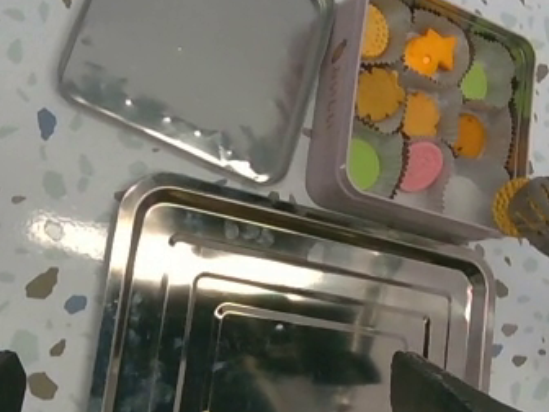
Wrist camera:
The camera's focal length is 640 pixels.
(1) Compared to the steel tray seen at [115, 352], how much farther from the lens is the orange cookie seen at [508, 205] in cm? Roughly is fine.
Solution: Approximately 10cm
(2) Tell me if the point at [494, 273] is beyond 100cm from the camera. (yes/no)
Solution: No
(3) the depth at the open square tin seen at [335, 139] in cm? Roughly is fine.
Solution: Approximately 49cm
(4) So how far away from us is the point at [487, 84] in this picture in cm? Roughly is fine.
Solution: Approximately 59cm
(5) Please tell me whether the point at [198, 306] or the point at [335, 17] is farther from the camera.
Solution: The point at [335, 17]
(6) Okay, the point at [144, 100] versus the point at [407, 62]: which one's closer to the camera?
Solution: The point at [144, 100]
